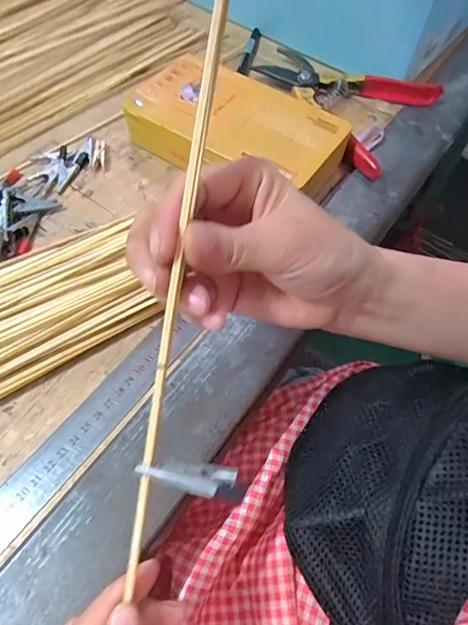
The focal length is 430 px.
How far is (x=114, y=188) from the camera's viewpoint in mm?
382

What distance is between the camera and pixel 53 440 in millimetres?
273

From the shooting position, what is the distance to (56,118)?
42.0cm

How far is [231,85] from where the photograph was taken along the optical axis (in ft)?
1.318

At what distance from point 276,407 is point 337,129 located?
242mm

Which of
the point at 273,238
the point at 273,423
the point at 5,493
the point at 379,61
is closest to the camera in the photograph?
the point at 273,238

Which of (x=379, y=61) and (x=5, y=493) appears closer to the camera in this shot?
(x=5, y=493)

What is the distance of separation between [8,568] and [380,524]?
212 millimetres

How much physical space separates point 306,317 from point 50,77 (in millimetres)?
387

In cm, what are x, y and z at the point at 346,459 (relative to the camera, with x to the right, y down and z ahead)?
(7.7, 10.1, 29.6)

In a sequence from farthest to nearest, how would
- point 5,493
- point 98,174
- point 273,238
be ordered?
point 98,174 > point 5,493 > point 273,238

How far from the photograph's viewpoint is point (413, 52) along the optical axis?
0.424m

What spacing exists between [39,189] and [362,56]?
0.359 meters

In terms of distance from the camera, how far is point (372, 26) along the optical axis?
1.375ft

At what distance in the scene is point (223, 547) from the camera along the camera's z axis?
30.3cm

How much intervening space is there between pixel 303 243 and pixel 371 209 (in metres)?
0.210

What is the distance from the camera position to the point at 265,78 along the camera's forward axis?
0.453m

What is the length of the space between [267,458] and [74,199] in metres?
0.269

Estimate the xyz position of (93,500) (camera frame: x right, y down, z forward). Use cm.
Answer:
(-8.2, 11.0, 25.3)

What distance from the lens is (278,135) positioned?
1.221ft

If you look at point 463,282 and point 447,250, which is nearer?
point 463,282

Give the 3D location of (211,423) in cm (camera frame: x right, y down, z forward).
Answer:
(-1.5, 7.2, 27.9)

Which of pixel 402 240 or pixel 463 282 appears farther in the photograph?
pixel 402 240
